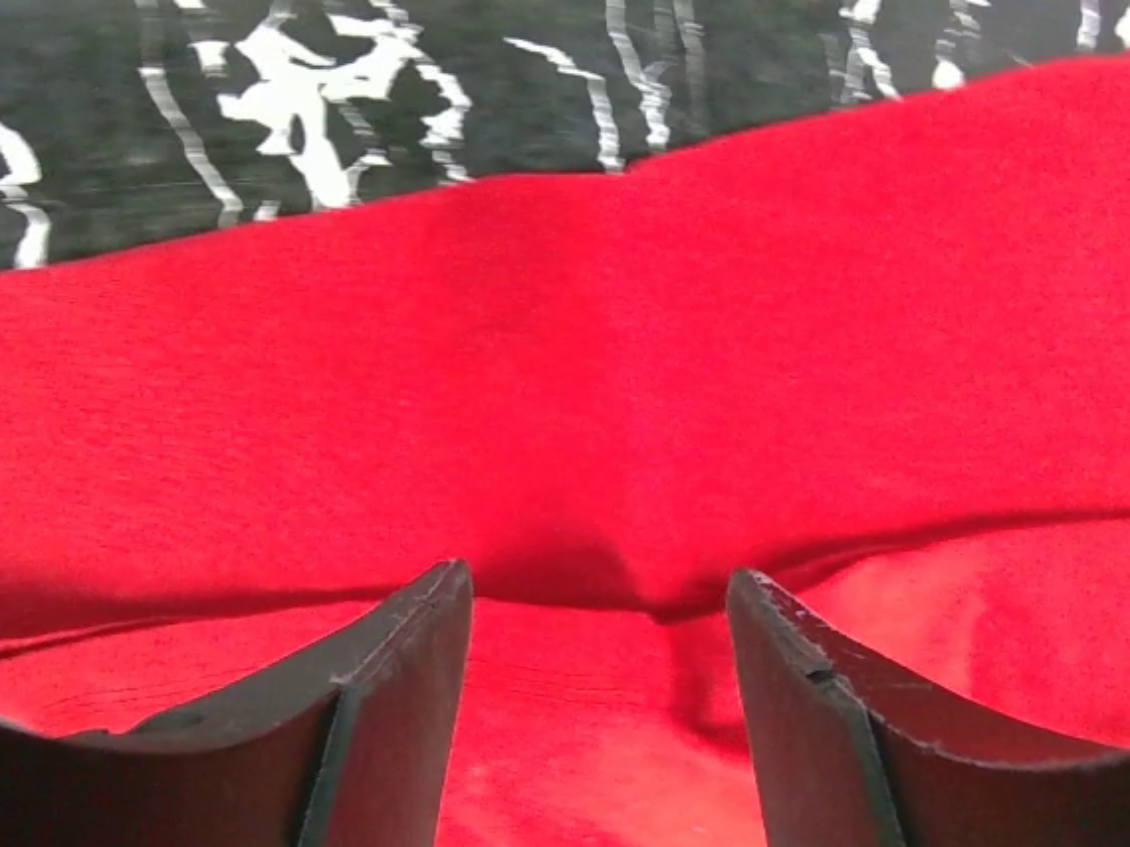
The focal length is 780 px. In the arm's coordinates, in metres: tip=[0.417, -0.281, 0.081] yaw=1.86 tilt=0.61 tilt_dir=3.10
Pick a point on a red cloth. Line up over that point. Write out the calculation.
Red cloth: at (920, 336)
Spot straight below the gripper: (551, 489)
Error right in the image ≈ 0.105 m
Error up in the image ≈ 0.040 m
Image right, in the arm's axes = (cos(yaw), sin(yaw)) = (cos(1.86), sin(1.86)) = (-0.285, 0.958)
Image up, in the arm's axes = (-sin(yaw), cos(yaw)) = (-0.958, -0.285)
Move = error right × image right + error up × image up = 0.105 × (-0.285, 0.958) + 0.040 × (-0.958, -0.285) = (-0.068, 0.089) m
Target = tip + move = (0.417, -0.281) + (-0.068, 0.089) = (0.349, -0.192) m
Length of the move = √((-0.068)² + 0.089²) = 0.112 m
Lined up already (within 0.02 m)? 0.112 ≥ 0.02, so no
